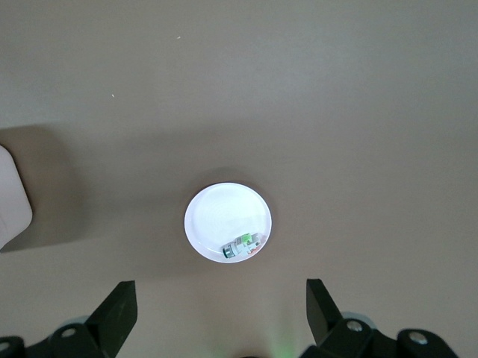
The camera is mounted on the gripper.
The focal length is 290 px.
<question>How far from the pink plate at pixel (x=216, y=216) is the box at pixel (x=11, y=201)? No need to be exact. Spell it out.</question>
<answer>Thirty-nine centimetres.</answer>
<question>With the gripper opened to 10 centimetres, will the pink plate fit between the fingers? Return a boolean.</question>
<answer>False</answer>
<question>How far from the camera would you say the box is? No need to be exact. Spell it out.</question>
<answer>Fifty-four centimetres.</answer>
